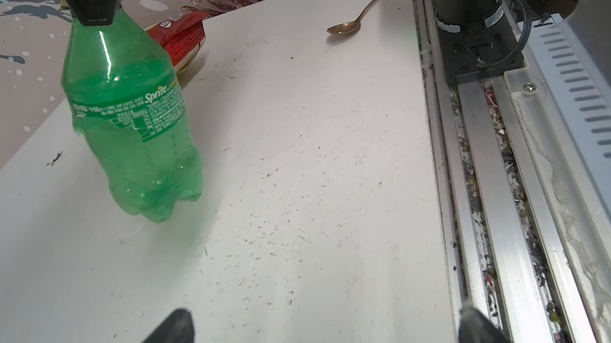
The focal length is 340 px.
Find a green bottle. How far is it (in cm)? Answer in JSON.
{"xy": [121, 85], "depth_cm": 19.7}
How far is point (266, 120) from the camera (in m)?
0.412
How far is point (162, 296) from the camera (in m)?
0.295
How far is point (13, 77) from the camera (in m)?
0.657
